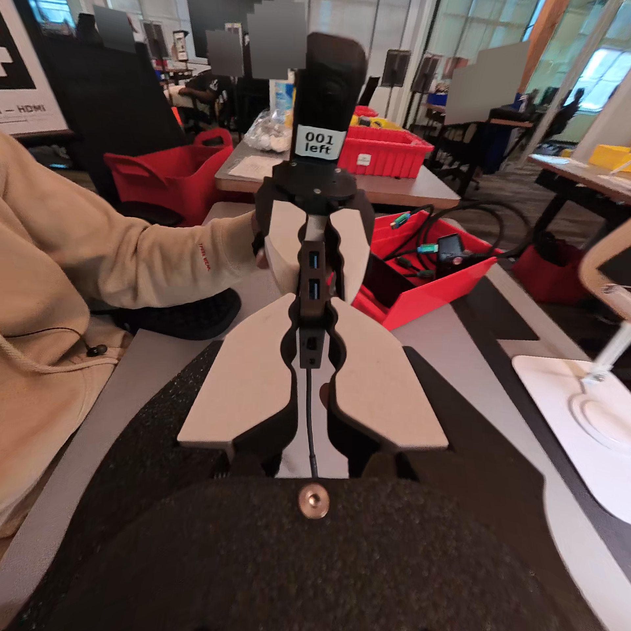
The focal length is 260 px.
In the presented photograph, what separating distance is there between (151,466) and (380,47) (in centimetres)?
710.7

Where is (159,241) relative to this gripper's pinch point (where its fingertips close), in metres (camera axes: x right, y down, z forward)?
(-0.218, -0.096, 0.228)

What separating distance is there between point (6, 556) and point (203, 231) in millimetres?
362

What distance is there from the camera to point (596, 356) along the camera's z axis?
1483mm

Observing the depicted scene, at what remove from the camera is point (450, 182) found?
11.844ft

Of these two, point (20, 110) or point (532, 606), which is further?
point (20, 110)

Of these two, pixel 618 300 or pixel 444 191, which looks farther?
pixel 444 191

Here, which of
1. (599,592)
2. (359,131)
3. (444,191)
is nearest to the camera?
(599,592)

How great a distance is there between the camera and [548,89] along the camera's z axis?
14.231ft

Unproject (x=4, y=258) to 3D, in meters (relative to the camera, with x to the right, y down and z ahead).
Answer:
(-0.308, -0.056, 0.262)

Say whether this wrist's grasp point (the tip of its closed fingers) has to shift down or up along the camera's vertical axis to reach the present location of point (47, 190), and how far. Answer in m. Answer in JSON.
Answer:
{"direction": "up", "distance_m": 0.137}

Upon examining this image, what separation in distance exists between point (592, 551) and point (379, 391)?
1.260ft

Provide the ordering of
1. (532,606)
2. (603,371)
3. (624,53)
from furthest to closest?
(624,53) > (603,371) > (532,606)

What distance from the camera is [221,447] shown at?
6.2 centimetres

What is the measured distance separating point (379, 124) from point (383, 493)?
1508 millimetres

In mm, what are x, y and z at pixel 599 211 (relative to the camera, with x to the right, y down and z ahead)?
(1560, -569, 1454)

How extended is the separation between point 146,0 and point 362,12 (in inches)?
144.21

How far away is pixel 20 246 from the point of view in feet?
0.894

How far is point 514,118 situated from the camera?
2.650 meters

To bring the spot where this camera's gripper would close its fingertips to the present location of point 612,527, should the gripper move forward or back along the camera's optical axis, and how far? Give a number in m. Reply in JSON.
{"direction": "forward", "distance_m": 0.137}

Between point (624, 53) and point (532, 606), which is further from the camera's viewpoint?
point (624, 53)

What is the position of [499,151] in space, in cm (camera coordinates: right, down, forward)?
(210.1, -188.3, 303.0)

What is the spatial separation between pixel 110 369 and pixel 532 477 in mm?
538

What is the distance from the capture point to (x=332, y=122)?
20.4cm

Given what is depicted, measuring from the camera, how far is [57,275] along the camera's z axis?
30.9 centimetres

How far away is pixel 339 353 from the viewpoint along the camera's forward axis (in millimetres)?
97

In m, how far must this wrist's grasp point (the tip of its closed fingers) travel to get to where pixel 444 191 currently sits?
0.928
